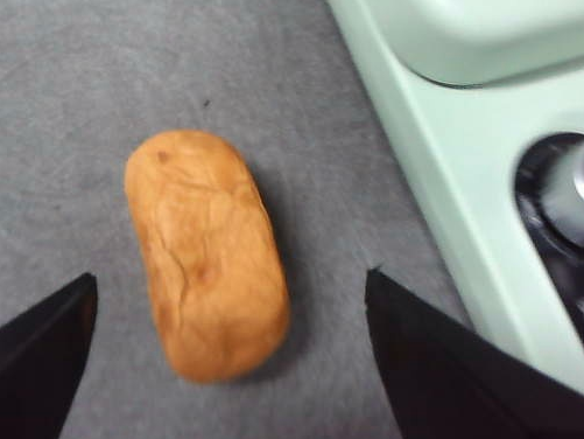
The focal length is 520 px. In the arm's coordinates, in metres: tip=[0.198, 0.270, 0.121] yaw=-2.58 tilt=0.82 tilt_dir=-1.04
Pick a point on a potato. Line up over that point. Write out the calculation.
Potato: pixel (206, 253)
Spot straight below the gripper: (227, 322)
Gap right in the image ≈ -0.006 m
Gap up in the image ≈ 0.022 m
Image right, in the arm's axes = (cos(yaw), sin(yaw)) = (cos(-2.58), sin(-2.58)) = (-0.846, -0.533)
Image up, in the arm's axes = (-sin(yaw), cos(yaw)) = (0.533, -0.846)
Move = gap right × image right + gap up × image up = -0.006 × (-0.846, -0.533) + 0.022 × (0.533, -0.846) = (0.017, -0.015) m
Target = tip + move = (0.198, 0.270) + (0.017, -0.015) = (0.215, 0.255) m
Length of the move = √(0.017² + (-0.015)²) = 0.023 m
Lined up to begin with (within 0.02 m)? 0.023 ≥ 0.02, so no
